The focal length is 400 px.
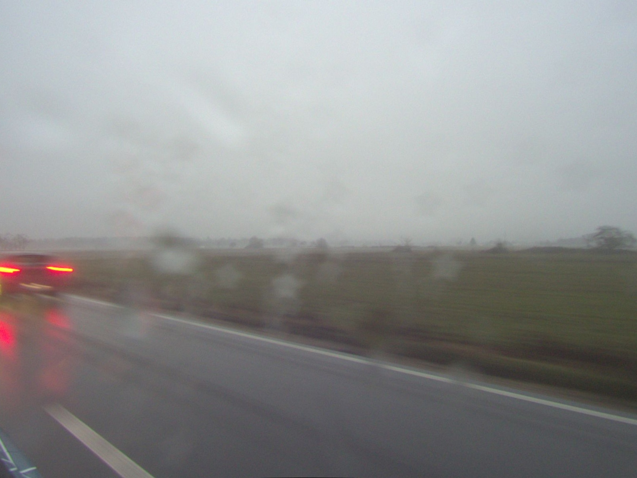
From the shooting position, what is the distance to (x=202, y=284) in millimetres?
27561

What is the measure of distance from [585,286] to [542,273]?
35.6 ft

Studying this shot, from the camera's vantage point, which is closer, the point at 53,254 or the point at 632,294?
the point at 53,254

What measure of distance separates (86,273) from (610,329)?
14756 mm

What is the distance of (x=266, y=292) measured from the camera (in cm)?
2281

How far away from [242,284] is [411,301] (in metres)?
12.9

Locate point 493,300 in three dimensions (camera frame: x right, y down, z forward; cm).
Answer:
(797, 274, 1825)

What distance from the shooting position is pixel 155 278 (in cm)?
3362

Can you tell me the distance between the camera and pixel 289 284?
2694cm

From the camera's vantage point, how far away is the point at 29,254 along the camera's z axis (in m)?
9.36

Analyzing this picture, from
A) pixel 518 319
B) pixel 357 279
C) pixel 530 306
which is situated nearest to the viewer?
pixel 518 319

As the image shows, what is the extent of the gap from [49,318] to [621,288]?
28.1m

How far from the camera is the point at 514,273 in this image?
3722cm

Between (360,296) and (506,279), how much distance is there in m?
16.2

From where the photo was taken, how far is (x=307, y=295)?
68.6ft

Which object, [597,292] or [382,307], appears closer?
[382,307]

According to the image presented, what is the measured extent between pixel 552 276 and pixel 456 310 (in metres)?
23.0

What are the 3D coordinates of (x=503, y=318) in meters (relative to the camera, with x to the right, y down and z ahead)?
(6.37, 2.68, 13.87)

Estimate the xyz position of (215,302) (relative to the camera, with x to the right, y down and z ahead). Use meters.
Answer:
(-4.82, 2.86, 18.44)

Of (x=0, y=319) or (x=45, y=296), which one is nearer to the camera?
(x=0, y=319)

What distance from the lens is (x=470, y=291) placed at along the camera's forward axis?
22.5m

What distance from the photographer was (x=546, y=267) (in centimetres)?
4771

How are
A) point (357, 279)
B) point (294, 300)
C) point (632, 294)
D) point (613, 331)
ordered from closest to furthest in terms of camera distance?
point (613, 331) < point (294, 300) < point (632, 294) < point (357, 279)
